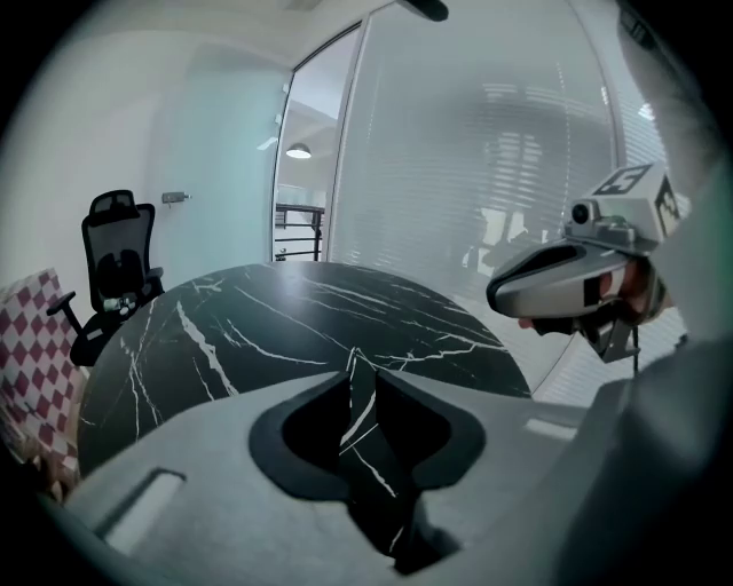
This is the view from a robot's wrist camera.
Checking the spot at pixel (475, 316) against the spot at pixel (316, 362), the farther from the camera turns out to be the spot at pixel (475, 316).
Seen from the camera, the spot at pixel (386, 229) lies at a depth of 68.5cm.
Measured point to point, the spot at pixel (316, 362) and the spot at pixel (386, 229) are 59.9cm apart.
